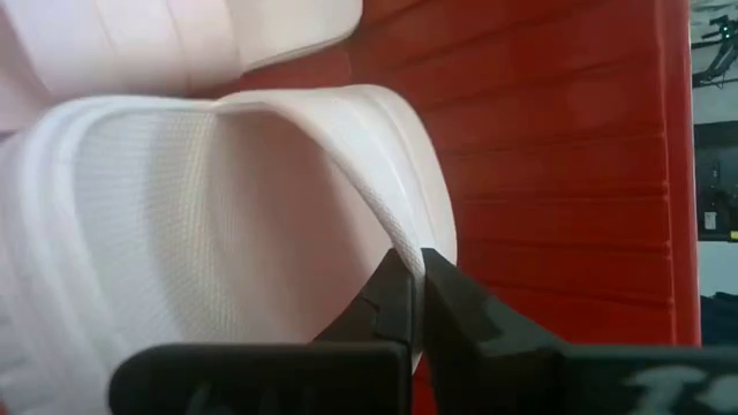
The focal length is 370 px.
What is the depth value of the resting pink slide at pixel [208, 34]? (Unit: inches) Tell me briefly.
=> It's 6.2 inches away.
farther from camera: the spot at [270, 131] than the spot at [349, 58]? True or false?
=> false
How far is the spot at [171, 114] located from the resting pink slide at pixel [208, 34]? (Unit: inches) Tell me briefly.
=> 2.0 inches or so.
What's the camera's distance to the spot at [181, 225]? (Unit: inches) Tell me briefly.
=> Depth: 5.4 inches.
